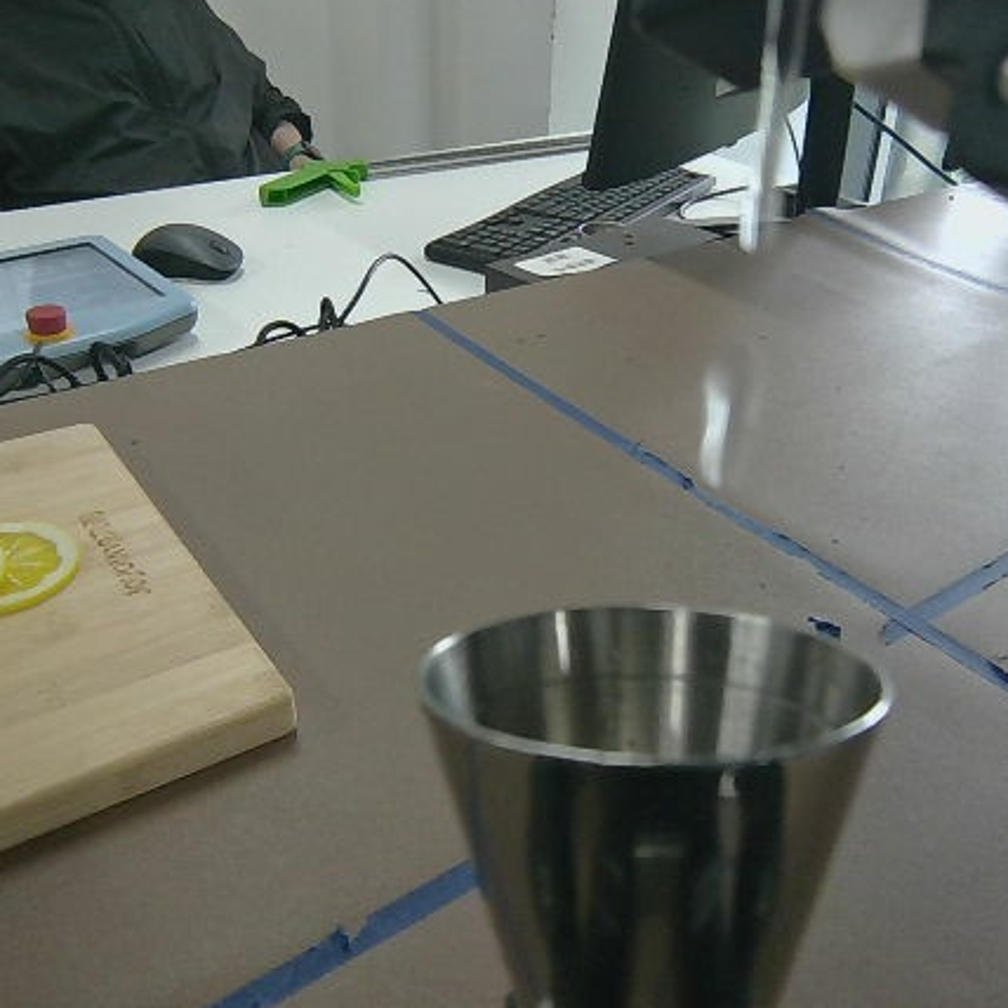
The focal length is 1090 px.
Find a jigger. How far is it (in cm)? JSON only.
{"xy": [653, 806], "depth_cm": 10.0}
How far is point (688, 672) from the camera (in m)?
0.140
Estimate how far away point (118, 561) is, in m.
0.441
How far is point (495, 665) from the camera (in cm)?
13.1
